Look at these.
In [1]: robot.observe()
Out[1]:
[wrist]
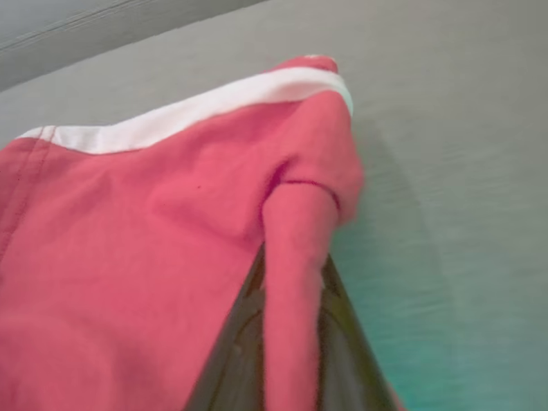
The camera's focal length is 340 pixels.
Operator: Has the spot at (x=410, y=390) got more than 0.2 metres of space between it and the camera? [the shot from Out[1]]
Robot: No
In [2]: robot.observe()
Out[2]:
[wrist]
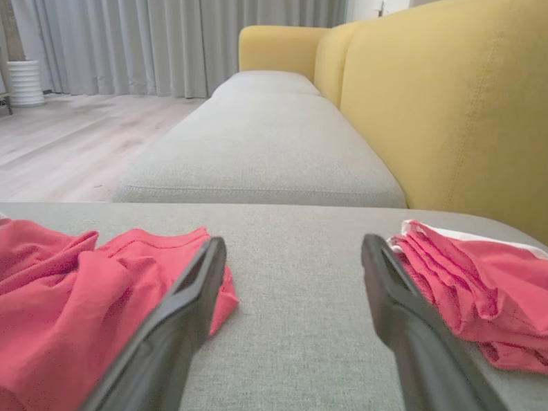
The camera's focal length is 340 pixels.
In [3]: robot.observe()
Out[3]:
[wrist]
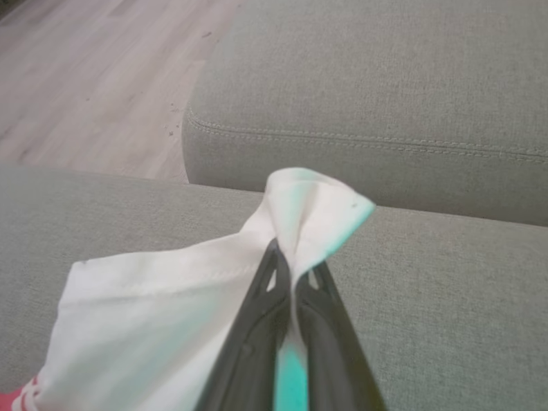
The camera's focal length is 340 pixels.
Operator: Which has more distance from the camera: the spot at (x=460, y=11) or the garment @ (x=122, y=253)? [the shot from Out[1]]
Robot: The spot at (x=460, y=11)
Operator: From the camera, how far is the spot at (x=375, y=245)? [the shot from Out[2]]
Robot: 0.098 metres
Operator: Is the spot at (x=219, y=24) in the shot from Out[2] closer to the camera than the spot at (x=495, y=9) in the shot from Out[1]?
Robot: No
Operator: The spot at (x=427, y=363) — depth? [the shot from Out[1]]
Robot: 0.110 metres
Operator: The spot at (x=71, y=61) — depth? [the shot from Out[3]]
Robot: 1.444 metres
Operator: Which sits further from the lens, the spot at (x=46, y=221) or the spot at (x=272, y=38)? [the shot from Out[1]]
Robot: The spot at (x=272, y=38)
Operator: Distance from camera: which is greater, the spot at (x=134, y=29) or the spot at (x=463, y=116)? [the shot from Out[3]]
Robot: The spot at (x=134, y=29)
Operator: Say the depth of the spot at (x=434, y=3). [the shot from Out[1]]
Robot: 0.202 metres
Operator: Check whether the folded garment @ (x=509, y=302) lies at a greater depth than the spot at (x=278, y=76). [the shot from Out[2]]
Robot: No
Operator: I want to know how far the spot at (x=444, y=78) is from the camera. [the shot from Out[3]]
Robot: 0.317 metres
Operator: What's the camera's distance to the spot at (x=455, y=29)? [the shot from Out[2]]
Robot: 0.557 metres
